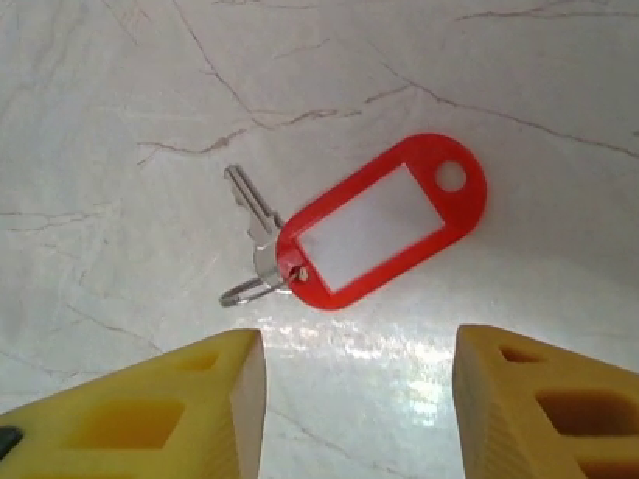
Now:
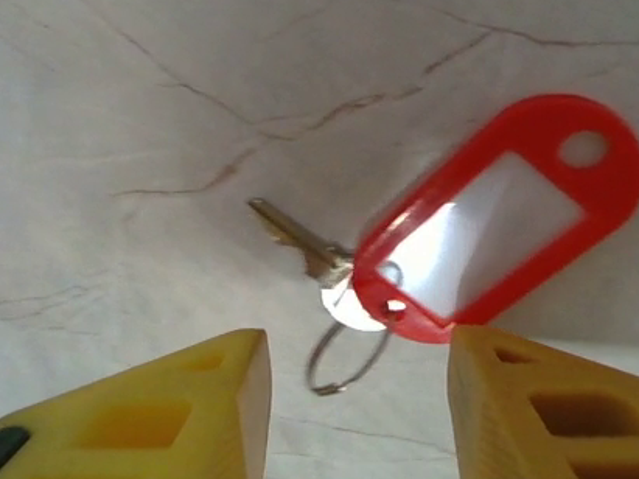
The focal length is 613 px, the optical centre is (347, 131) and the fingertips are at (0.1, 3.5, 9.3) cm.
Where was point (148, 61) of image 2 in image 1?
[200, 53]
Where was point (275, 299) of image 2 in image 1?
[220, 251]
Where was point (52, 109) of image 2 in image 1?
[124, 71]
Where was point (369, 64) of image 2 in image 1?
[333, 88]
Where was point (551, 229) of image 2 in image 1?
[419, 230]
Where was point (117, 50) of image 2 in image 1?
[183, 41]
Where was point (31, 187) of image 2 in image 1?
[84, 124]
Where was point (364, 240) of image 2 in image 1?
[295, 215]
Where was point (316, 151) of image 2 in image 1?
[283, 141]
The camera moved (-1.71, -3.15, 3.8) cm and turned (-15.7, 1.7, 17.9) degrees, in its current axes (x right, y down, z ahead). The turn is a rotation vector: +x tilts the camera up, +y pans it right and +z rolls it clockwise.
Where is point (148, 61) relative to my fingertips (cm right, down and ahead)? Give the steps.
In image 1: (200, 53)
Lens distortion: small
Without the rotation = (200, 53) rotated by (15.7, -1.7, -17.9) degrees = (125, -69)
Disparity in y = -69 − 61 = -130 px
Pixels from centre = -69 − 131 = -200 px
Depth = (focal length × move down − pixels from centre × move ahead) / disparity = (613 × (-3.15) − (-200) × 3.8) / (-130) = (-1930.95 − (-760)) / (-130) = -1170.95 / (-130) = 9.0 cm
Right of the camera = (x − centre x) × depth / focal length = (148 − 347) × 9.0 / 613 = -2.9 cm
Down from the camera = (y − centre y) × depth / focal length = (61 − 131) × 9.0 / 613 = -1.0 cm
From the fingertips = (right, down, depth) − fingertips = (-2.9, -1.0, 9.0) − (0.1, 3.5, 9.3) = (-3.0, -4.5, -0.3) cm
If I closed now, would that point be between the fingertips? no
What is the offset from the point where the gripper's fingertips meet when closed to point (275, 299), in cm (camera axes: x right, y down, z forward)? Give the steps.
In image 1: (220, 251)
Lens distortion: small
Without the rotation = (220, 251) rotated by (15.7, -1.7, -17.9) degrees = (221, 120)
Disparity in y = 120 − 299 = -179 px
Pixels from centre = 120 − 131 = -11 px
Depth = (focal length × move down − pixels from centre × move ahead) / disparity = (613 × (-3.15) − (-11) × 3.8) / (-179) = (-1930.95 − (-41.8)) / (-179) = -1889.15 / (-179) = 10.6 cm
Right of the camera = (x − centre x) × depth / focal length = (275 − 347) × 10.6 / 613 = -1.2 cm
Down from the camera = (y − centre y) × depth / focal length = (299 − 131) × 10.6 / 613 = 2.9 cm
From the fingertips = (right, down, depth) − fingertips = (-1.2, 2.9, 10.6) − (0.1, 3.5, 9.3) = (-1.3, -0.6, 1.3) cm
If I closed now, would that point be between the fingertips? maybe
